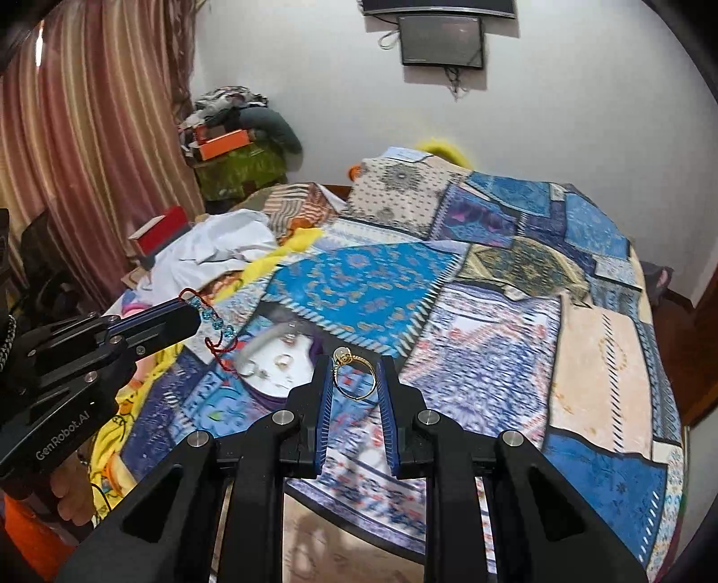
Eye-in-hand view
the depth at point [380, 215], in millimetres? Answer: 609mm
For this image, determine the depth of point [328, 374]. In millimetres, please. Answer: 106mm
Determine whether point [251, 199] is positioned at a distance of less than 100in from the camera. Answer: Yes
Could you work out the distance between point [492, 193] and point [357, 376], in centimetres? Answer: 61.2cm
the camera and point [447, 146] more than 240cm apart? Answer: No
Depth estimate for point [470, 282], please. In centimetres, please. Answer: 35.9cm
